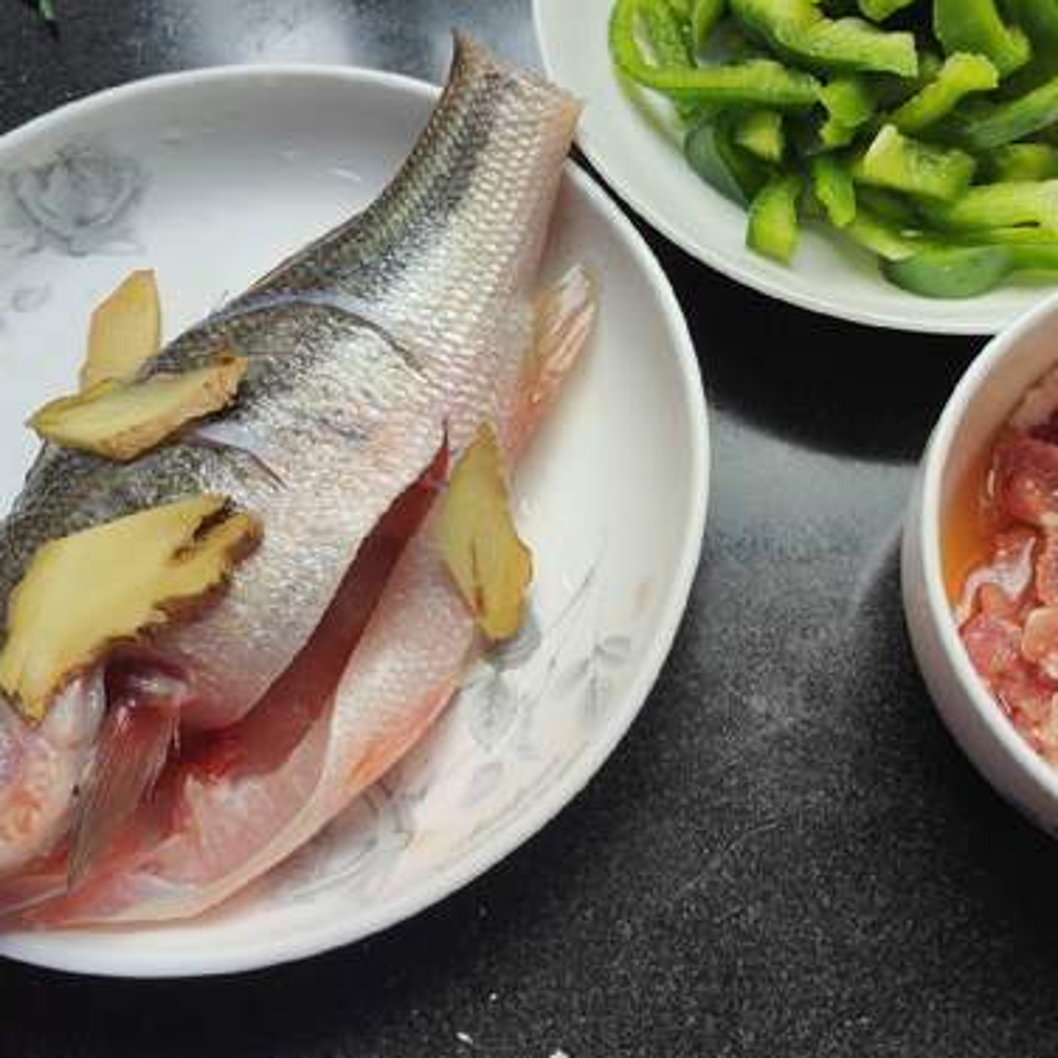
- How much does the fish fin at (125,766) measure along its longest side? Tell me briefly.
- Maybe 44 mm.
